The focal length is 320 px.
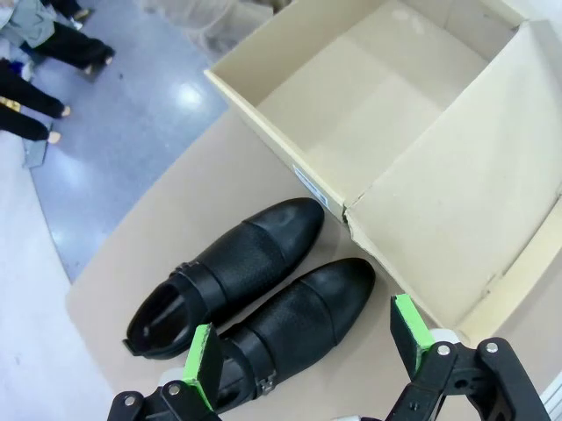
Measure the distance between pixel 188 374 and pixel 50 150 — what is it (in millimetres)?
2300

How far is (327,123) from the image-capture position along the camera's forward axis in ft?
1.30

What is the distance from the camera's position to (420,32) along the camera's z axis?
386mm

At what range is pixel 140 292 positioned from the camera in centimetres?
42.3

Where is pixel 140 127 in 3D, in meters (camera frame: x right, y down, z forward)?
(-0.786, -0.530, 1.508)

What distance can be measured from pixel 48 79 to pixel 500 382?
2908mm

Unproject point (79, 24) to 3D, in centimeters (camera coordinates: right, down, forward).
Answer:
(-169.5, -165.3, 179.2)

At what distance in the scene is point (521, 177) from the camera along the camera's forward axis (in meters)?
0.29

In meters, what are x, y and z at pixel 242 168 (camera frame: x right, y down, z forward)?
(-0.060, -0.077, 0.412)

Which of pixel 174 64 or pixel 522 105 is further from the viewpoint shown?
pixel 174 64

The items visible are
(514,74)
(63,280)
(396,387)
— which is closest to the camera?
(514,74)

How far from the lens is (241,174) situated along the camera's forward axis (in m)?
0.41

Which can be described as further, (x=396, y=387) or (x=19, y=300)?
(x=19, y=300)

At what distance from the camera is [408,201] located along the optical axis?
10.54 inches

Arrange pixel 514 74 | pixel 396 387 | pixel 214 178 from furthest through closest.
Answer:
1. pixel 214 178
2. pixel 396 387
3. pixel 514 74

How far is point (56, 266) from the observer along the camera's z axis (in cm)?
148.1

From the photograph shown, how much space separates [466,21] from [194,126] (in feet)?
4.32

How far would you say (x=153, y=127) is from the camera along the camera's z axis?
1487 mm

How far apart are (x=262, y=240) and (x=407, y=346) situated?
0.843 ft

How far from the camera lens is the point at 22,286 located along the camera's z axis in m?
1.55

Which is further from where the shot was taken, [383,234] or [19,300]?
[19,300]

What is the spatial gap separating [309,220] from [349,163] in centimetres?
9.2

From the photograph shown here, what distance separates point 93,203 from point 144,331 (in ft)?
4.98
